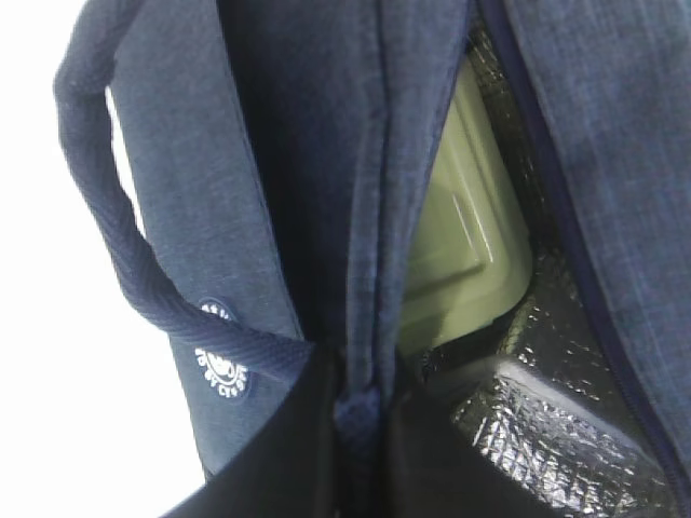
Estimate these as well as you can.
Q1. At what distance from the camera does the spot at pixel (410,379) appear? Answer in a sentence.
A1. The z-distance from the camera to the spot at pixel (410,379) is 10.0 centimeters.

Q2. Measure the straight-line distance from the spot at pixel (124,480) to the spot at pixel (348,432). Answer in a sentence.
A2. The real-world distance between the spot at pixel (124,480) and the spot at pixel (348,432) is approximately 19.5 centimeters.

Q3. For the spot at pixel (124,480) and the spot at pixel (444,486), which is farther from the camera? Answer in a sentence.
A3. In this photo, of the spot at pixel (124,480) and the spot at pixel (444,486), the more distant one is the spot at pixel (124,480).

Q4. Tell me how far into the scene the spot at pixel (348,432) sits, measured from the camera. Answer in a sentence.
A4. Measured from the camera, the spot at pixel (348,432) is 8.8 centimeters away.

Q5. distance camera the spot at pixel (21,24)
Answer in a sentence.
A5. Looking through the camera, the spot at pixel (21,24) is about 23.4 centimeters away.

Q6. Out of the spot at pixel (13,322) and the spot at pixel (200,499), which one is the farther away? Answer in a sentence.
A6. Comparing the spot at pixel (200,499) and the spot at pixel (13,322), the more distant object is the spot at pixel (13,322).

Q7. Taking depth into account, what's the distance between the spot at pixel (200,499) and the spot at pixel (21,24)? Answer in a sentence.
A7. The vector from the spot at pixel (200,499) to the spot at pixel (21,24) has a length of 24.6 centimeters.

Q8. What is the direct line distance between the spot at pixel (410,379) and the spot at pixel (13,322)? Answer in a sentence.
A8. The distance separating the spot at pixel (410,379) and the spot at pixel (13,322) is roughly 19.9 centimeters.

